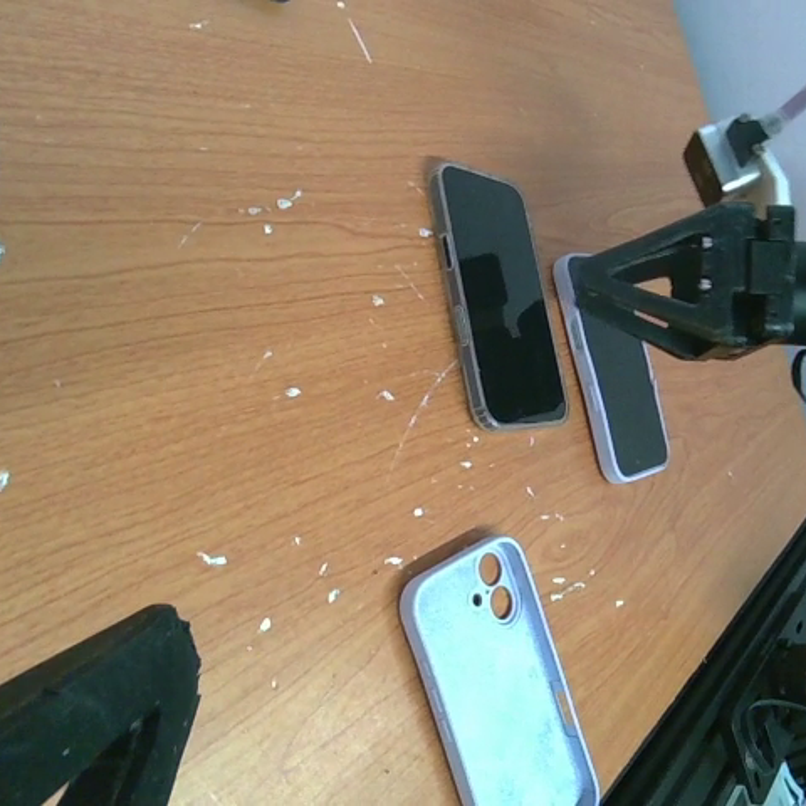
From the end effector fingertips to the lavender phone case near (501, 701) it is 10in.
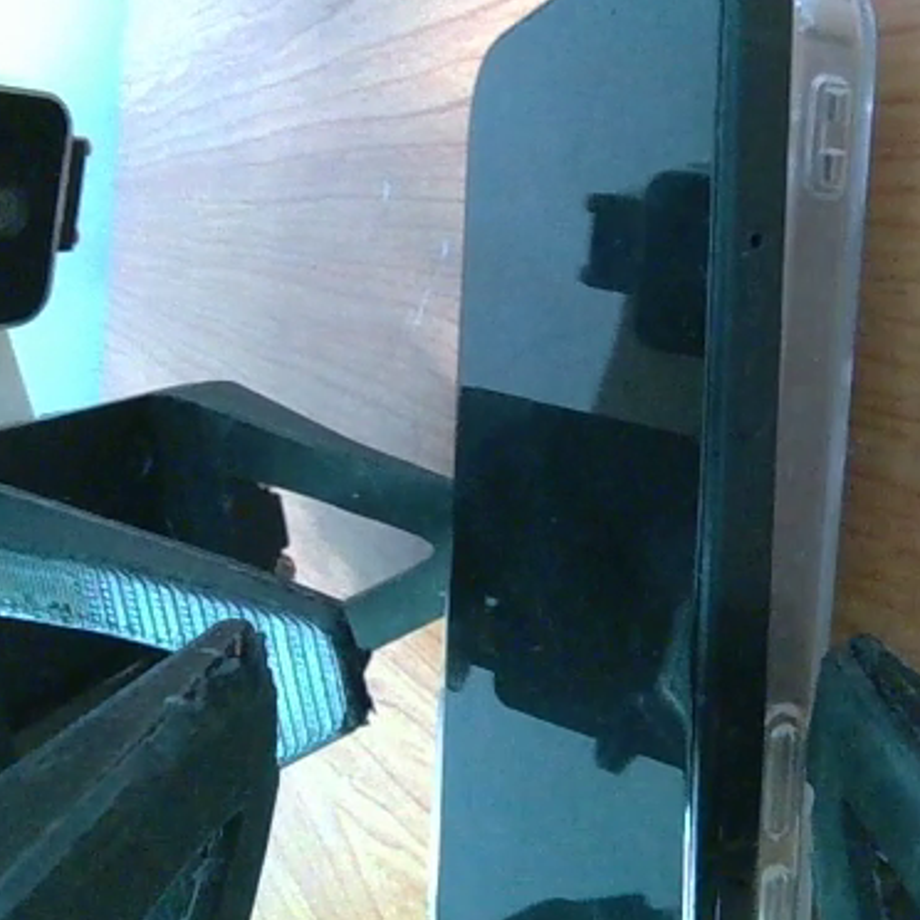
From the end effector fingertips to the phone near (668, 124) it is 2in.
